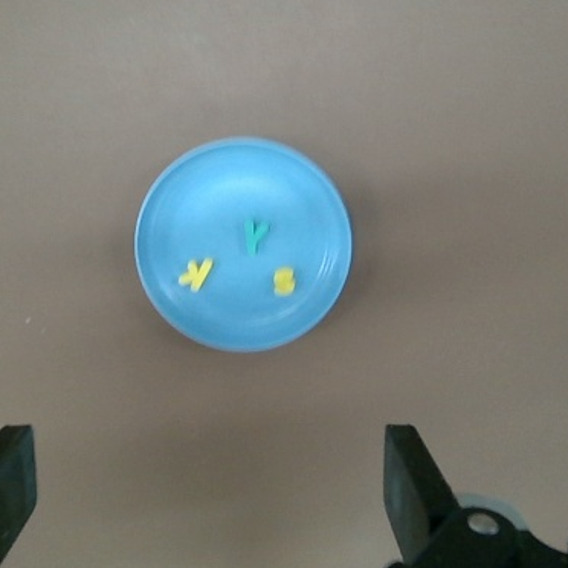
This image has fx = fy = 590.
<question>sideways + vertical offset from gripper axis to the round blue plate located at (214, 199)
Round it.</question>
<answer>left: 0.02 metres, then up: 0.04 metres</answer>
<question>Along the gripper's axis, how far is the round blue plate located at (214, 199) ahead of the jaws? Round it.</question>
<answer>0.39 metres</answer>
